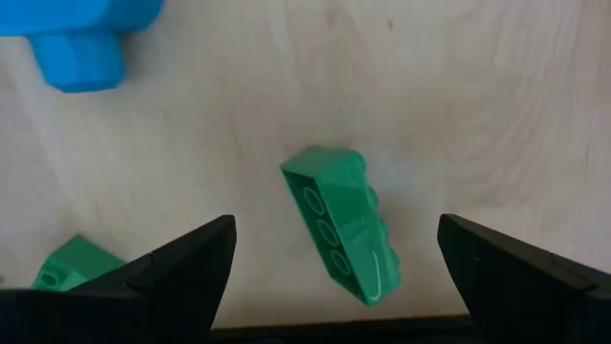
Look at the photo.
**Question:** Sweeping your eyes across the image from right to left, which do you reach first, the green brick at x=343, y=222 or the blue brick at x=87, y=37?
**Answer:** the green brick

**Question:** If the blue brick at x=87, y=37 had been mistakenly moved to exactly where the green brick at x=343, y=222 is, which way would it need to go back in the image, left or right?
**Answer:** left

